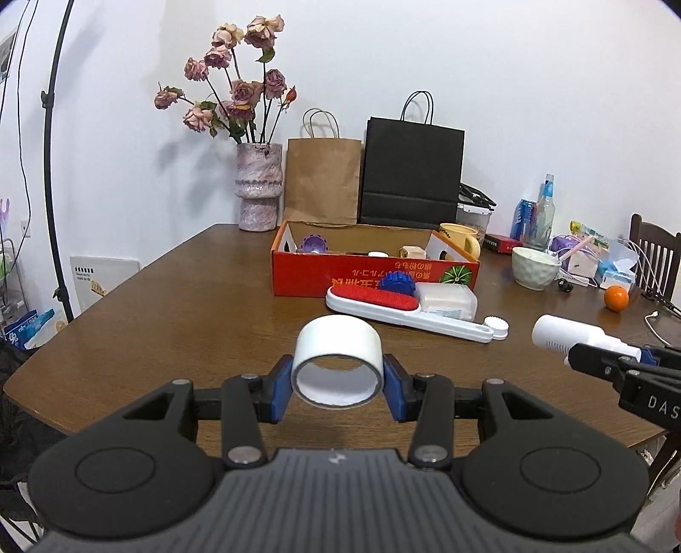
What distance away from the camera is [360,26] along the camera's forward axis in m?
0.697

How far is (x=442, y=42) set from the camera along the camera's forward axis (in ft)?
2.296

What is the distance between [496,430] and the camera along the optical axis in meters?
0.068

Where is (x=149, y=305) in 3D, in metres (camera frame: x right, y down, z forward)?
(-0.282, 0.031, 0.413)

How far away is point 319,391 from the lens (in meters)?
0.148

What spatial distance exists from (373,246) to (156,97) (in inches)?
27.25

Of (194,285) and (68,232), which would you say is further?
(68,232)

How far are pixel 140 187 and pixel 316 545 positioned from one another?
1.165 metres

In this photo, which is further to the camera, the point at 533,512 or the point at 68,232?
the point at 68,232

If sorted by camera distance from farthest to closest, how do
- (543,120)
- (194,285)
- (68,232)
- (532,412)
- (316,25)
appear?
(68,232), (543,120), (316,25), (194,285), (532,412)

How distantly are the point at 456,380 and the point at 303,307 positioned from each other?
23.2cm

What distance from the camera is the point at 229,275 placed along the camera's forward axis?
1.767 ft

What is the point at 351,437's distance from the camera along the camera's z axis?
0.241m

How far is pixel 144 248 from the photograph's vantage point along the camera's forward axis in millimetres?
990

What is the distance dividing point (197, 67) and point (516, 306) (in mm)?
889

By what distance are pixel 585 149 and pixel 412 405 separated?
1.176 meters

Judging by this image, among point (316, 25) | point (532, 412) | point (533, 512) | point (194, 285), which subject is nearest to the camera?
point (533, 512)

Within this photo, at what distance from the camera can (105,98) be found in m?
0.768

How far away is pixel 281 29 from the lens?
50.3cm

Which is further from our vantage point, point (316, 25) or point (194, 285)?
point (316, 25)

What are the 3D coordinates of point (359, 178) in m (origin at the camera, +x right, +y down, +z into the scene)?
(0.053, -0.279, 0.811)

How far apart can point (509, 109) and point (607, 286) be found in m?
0.595

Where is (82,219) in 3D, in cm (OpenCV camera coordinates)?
(-102.7, -25.8, 94.7)
